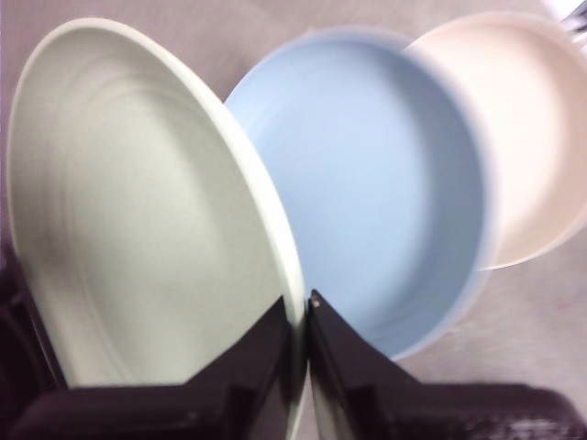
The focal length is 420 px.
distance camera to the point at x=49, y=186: 0.204 metres.
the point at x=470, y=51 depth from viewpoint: 0.336 metres.
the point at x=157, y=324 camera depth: 0.190 metres.
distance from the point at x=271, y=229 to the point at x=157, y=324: 0.115 metres.
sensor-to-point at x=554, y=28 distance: 0.302 metres.
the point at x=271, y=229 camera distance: 0.101 metres.
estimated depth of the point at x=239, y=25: 0.437 metres.
